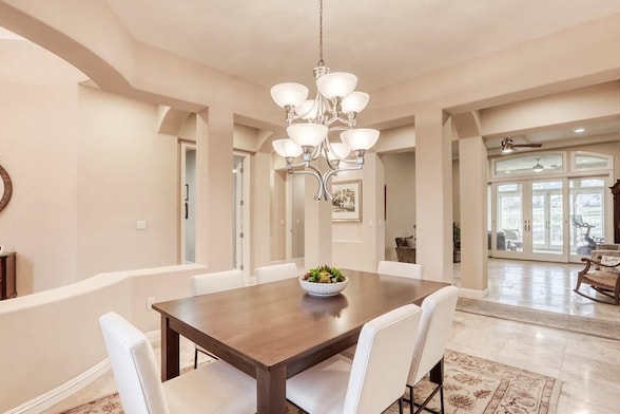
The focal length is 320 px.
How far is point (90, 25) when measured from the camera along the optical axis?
2171 mm

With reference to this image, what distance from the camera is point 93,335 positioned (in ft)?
7.87

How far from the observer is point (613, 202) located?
23.1ft

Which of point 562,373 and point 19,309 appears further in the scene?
point 562,373

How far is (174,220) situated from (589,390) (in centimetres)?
465

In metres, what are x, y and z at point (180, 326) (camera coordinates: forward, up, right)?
(1.65, -0.63, -0.68)

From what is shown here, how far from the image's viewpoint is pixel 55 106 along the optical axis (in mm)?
3700

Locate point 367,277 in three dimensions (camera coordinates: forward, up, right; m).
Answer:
(2.75, -0.61, 0.50)

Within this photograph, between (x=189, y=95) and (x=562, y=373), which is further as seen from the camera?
(x=189, y=95)

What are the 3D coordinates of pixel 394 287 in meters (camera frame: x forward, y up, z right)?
(2.33, -0.59, 0.62)

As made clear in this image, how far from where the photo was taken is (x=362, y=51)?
3097 millimetres

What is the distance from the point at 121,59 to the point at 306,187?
270cm

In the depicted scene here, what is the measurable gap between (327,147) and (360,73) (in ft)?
5.09

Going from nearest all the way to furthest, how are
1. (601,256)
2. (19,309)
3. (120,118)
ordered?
(19,309) < (120,118) < (601,256)

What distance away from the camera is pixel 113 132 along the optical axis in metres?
3.99

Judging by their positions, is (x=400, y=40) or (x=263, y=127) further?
(x=263, y=127)

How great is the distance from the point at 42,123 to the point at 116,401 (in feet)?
10.9

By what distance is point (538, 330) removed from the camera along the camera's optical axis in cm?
348

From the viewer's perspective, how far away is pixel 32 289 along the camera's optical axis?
3609 mm

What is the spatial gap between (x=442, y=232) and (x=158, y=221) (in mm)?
3635

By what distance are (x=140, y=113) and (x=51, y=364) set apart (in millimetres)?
3195

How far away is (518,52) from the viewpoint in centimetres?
302

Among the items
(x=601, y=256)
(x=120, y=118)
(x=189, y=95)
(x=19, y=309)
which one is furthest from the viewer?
(x=601, y=256)
